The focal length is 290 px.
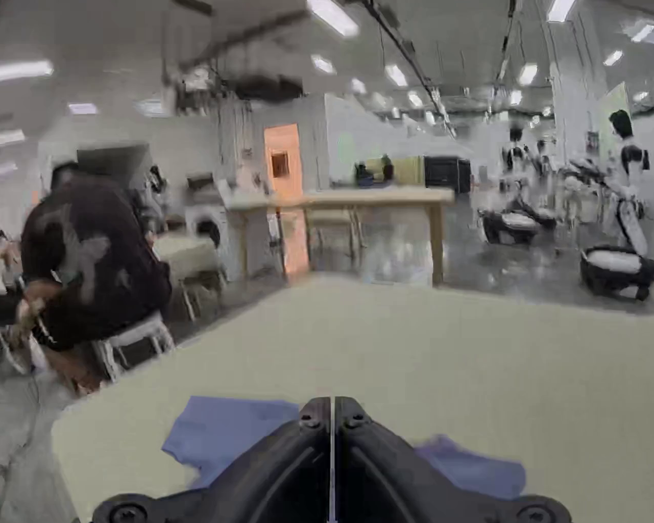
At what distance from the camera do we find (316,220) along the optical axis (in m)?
3.154

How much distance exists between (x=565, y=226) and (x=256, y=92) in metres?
6.808

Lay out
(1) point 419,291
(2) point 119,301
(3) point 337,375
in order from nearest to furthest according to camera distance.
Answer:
1. (3) point 337,375
2. (2) point 119,301
3. (1) point 419,291

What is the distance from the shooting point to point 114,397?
1.722ft

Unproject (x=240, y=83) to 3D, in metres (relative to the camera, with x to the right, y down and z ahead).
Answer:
(-1.947, -3.994, 5.567)

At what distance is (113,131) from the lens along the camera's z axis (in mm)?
4993

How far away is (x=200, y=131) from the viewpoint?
22.161 ft

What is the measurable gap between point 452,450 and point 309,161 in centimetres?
725.2

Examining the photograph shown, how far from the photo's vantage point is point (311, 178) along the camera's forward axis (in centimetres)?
713.2

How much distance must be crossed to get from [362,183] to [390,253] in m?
3.627

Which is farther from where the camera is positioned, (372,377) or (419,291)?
(419,291)

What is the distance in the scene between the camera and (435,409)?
48.0 centimetres

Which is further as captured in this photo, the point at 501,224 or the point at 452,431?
the point at 501,224

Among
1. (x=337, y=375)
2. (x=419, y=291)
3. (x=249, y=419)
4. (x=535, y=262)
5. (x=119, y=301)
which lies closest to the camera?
(x=249, y=419)

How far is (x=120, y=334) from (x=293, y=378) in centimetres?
69.5

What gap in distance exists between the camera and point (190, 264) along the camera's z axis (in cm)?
165.6

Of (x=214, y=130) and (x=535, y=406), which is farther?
(x=214, y=130)

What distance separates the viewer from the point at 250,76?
5437mm

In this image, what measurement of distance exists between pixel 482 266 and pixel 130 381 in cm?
287.8

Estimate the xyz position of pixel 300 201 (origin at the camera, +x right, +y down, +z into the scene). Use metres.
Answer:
(-0.182, -0.419, 1.999)

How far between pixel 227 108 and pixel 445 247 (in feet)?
22.257

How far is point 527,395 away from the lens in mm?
459

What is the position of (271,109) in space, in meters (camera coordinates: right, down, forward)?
(-1.495, -4.122, 7.102)
